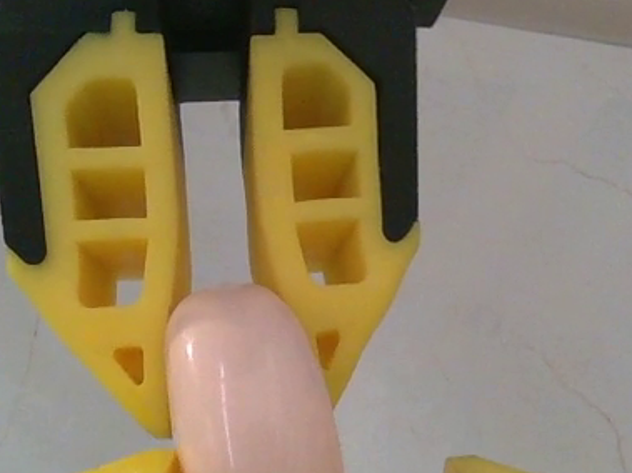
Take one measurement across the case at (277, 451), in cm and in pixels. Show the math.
Real size ≈ 2.0 cm
Edges: (181, 468), (337, 441)
Size in pixels = √((337 − 181)² + (468 − 441)²) = 158 px
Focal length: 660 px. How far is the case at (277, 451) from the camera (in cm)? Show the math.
Distance from the camera = focal length × real size ÷ size in pixels = 660 × 2.0 ÷ 158 = 8.4 cm
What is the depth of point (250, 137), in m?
0.103
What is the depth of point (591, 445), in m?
0.395
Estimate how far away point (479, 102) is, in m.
0.568
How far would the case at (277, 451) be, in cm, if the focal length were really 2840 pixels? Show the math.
Distance from the camera = focal length × real size ÷ size in pixels = 2840 × 2.0 ÷ 158 = 35.9 cm
